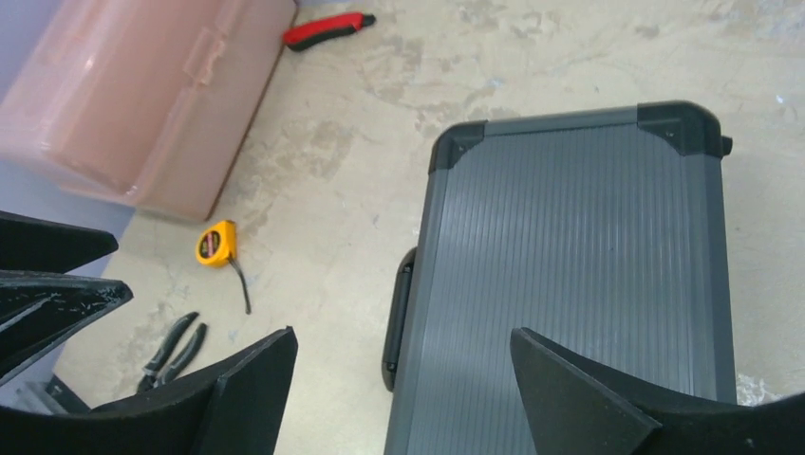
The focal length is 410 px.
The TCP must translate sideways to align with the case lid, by 11.6 centimetres right.
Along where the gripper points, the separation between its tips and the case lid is 9.7 centimetres.
